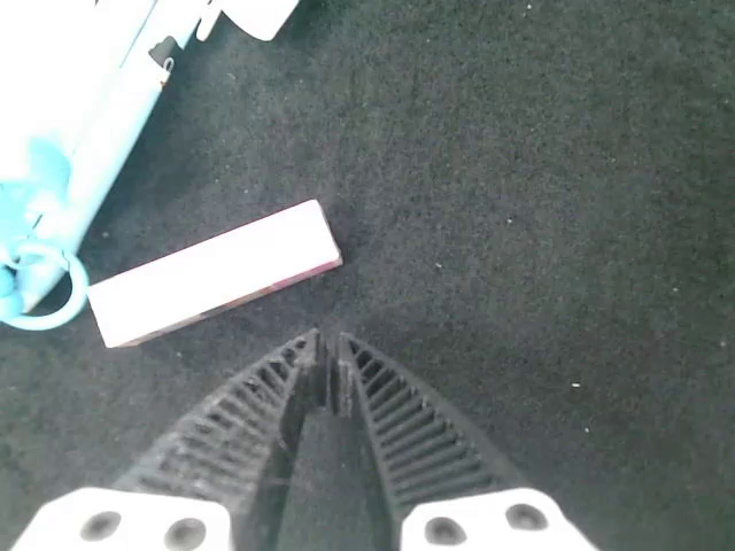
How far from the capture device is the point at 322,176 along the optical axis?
17.4 cm

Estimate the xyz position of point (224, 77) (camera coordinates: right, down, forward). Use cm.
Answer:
(-4.6, -6.5, 17.7)

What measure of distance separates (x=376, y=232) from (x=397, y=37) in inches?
2.60

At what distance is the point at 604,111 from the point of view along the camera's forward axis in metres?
0.170

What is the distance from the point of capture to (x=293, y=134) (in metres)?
0.175

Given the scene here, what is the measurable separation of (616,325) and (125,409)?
0.161 metres

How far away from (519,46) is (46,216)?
0.161 meters

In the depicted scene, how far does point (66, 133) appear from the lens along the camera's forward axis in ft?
0.537

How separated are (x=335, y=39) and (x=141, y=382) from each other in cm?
13.1

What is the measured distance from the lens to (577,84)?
6.73 inches

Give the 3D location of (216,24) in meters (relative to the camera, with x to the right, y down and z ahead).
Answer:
(-0.049, -0.083, 0.178)

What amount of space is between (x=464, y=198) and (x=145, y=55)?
111 millimetres

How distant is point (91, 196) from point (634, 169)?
17.4cm

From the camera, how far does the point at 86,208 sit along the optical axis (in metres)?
0.166

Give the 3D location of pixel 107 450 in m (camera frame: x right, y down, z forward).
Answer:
(-0.083, 0.059, 0.172)

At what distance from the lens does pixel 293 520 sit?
17.0 cm

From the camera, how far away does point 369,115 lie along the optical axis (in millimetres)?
174

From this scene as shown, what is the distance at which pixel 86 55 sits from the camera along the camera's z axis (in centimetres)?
16.4
